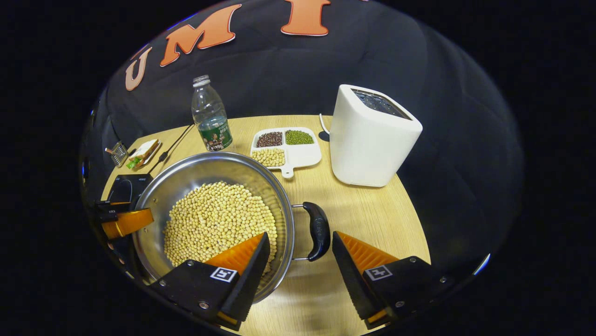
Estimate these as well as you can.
### Point to the plastic bottle, then give the depth in centimetres. Return JSON.
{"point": [209, 117], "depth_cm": 20}

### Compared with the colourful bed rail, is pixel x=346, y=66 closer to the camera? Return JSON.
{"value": null}

### Is the pot in front of pixel x=271, y=158, as seen from the camera? Return JSON.
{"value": true}

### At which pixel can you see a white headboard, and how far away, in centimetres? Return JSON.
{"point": null, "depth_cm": null}

